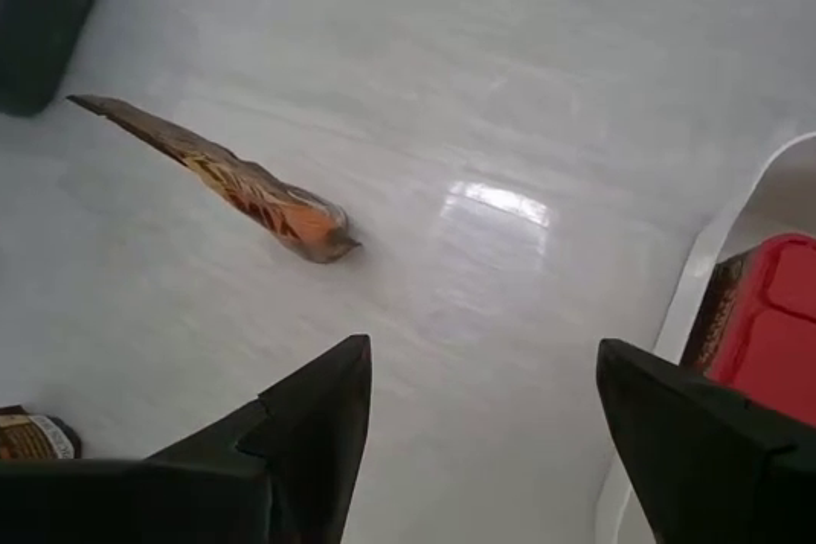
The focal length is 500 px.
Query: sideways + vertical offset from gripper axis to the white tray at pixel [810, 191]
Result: Jog 141 millimeters right and 17 millimeters up.
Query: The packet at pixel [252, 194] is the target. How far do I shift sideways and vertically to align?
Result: Shift it 89 millimeters left and 14 millimeters up.
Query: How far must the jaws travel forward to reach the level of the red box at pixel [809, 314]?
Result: About 44 millimeters, forward only.
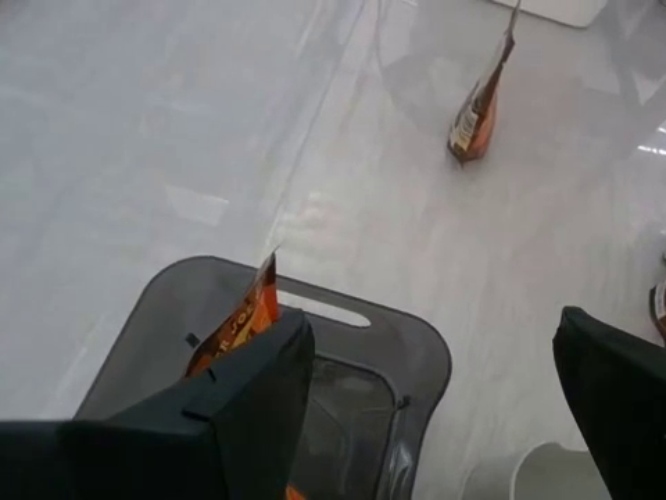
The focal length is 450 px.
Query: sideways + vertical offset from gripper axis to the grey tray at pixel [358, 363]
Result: Jog 31 millimeters left and 102 millimeters down.
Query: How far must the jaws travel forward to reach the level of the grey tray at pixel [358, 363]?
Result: About 141 millimeters, forward only.
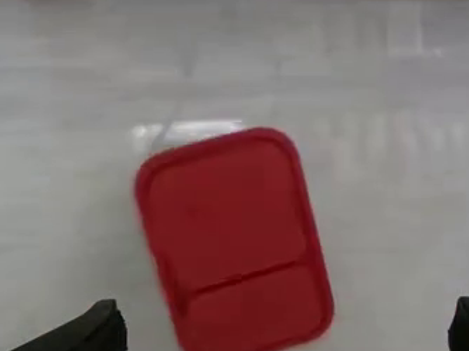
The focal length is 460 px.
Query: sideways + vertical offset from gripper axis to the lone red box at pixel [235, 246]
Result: Jog 13 millimeters left and 12 millimeters up.
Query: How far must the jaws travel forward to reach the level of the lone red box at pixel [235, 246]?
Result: About 22 millimeters, forward only.
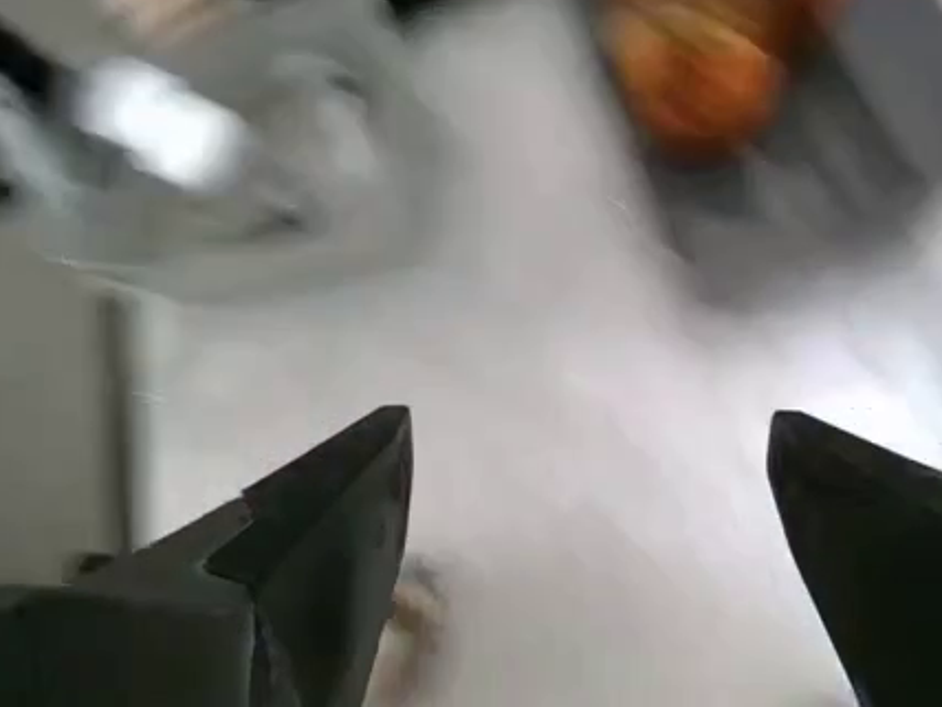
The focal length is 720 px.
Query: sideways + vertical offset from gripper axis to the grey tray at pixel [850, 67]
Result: Jog 152 millimeters right and 47 millimeters up.
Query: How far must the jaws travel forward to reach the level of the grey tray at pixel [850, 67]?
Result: About 284 millimeters, forward only.
